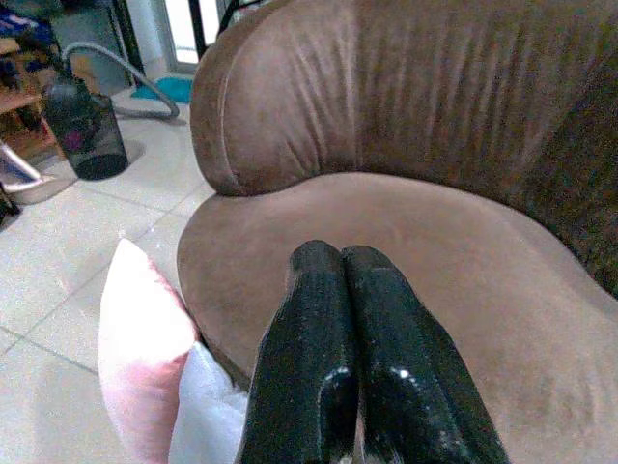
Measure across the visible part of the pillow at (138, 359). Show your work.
Real size: about 28.4 cm
Edges: (120, 439), (159, 273)
Apparent size = sqrt((159 - 120)^2 + (439 - 273)^2) = 171 px
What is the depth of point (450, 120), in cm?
70.2
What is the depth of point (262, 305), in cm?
51.2
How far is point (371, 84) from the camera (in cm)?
72.9
